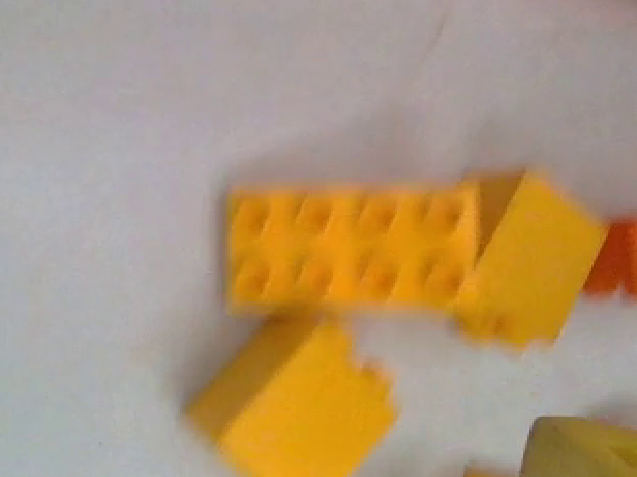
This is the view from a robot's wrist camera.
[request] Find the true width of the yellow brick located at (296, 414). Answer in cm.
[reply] around 4.0 cm
